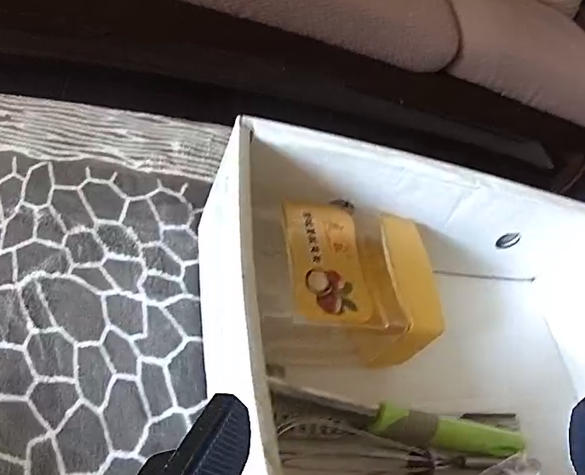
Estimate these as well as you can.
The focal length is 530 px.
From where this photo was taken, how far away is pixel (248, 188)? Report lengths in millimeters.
251 millimeters, roughly.
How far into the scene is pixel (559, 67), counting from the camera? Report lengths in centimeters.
Roughly 99.1 centimeters from the viewpoint.
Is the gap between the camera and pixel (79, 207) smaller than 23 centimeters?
No.
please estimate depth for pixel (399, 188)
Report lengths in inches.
Roughly 12.8 inches from the viewpoint.
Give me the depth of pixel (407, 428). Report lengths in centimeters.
Approximately 28.1 centimeters.
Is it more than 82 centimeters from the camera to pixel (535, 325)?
No.
